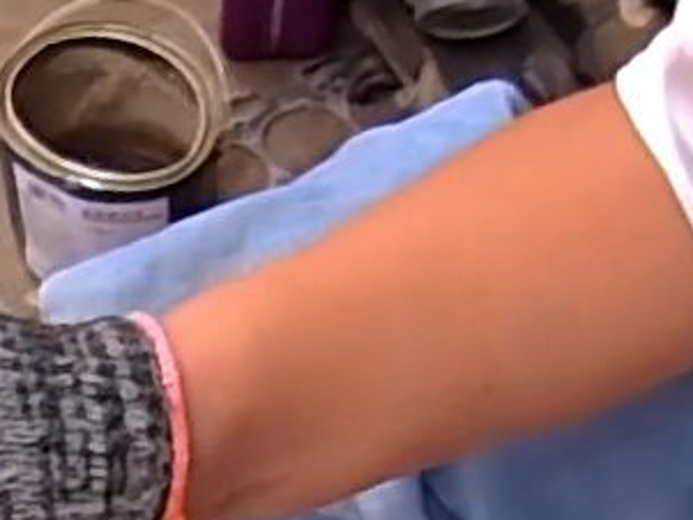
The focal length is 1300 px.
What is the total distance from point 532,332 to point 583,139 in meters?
0.06

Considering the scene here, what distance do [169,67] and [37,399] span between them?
2.319ft

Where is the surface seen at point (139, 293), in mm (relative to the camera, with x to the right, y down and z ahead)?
(-92, 15, 575)

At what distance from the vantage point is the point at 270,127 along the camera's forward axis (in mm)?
1062

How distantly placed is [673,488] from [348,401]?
192 millimetres

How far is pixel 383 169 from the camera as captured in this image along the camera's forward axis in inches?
17.71

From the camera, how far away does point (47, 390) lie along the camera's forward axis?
24.2 cm

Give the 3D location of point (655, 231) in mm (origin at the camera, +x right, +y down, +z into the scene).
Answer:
(80, -9, 370)

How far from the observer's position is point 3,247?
97.2 cm

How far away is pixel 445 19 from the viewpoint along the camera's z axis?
1.04 metres

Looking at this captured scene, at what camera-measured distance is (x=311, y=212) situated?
1.493ft

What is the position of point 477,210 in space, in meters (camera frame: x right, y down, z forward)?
(0.033, -0.013, 0.350)

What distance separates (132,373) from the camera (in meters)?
0.26

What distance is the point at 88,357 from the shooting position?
25.3 centimetres

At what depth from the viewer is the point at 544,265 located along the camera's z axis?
0.35m
